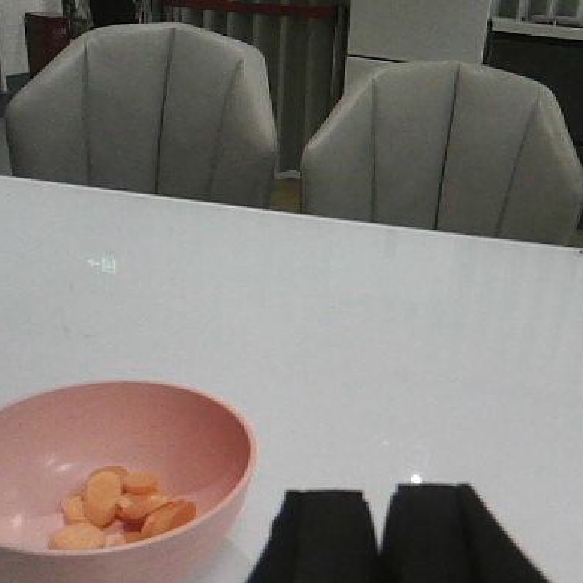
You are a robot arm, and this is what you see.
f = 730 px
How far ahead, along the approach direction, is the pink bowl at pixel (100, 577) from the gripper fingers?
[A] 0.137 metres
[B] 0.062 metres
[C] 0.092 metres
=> [A]
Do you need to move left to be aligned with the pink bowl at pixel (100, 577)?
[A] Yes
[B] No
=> [A]
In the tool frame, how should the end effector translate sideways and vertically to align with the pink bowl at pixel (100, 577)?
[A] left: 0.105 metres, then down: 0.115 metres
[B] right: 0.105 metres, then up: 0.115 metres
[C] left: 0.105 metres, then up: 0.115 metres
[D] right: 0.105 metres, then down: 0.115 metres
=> [A]
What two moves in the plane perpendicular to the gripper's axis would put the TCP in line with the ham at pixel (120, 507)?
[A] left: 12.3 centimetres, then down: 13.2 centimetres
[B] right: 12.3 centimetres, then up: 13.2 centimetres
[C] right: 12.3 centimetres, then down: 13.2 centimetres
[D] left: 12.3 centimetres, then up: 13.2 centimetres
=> [A]
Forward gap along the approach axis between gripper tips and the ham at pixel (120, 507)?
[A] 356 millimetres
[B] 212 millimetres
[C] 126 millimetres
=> [B]
